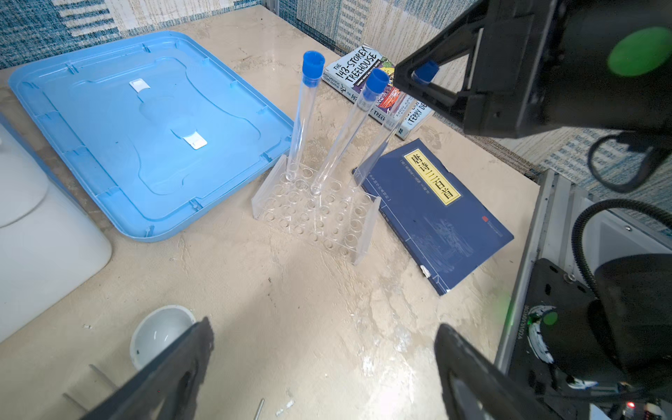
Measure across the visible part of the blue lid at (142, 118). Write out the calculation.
True span ≈ 26.5 cm
Opposite edges: (72, 172), (219, 60)
Span in the image = √((219 − 72)² + (172 − 60)²) = 185 px
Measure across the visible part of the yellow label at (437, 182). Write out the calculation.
True span ≈ 9.1 cm
Opposite edges: (409, 153), (454, 200)
Span in the image = √((454 − 409)² + (200 − 153)²) = 65 px
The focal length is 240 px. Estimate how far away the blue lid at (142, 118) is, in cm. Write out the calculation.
Depth = focal length × true span ÷ span in the image = 240 × 26.5 ÷ 185 = 34.4 cm
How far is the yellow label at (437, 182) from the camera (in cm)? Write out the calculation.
Depth = focal length × true span ÷ span in the image = 240 × 9.1 ÷ 65 = 33.6 cm
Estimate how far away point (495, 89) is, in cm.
11.4
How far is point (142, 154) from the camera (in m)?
0.292
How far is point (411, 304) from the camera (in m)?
0.260
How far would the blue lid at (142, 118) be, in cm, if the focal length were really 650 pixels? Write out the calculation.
Depth = focal length × true span ÷ span in the image = 650 × 26.5 ÷ 185 = 93.1 cm
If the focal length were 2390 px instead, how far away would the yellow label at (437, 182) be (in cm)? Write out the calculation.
Depth = focal length × true span ÷ span in the image = 2390 × 9.1 ÷ 65 = 334.6 cm
